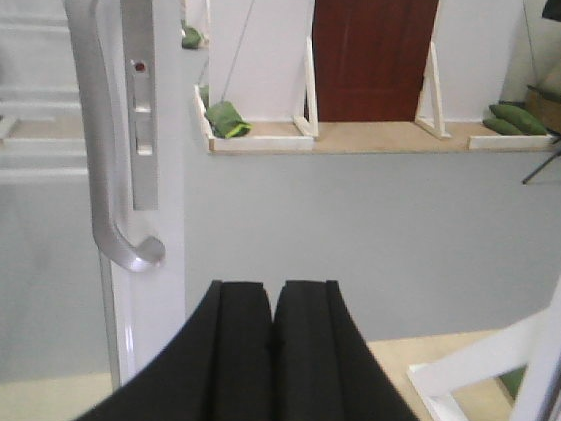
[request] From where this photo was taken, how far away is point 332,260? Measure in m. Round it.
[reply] 1.90 m.
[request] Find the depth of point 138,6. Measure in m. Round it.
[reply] 0.39 m.
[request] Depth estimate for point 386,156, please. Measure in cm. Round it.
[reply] 288 cm.
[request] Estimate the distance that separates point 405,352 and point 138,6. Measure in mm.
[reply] 1261 mm.
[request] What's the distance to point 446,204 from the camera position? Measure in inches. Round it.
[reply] 94 in.
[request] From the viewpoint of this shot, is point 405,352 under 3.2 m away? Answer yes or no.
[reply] Yes.
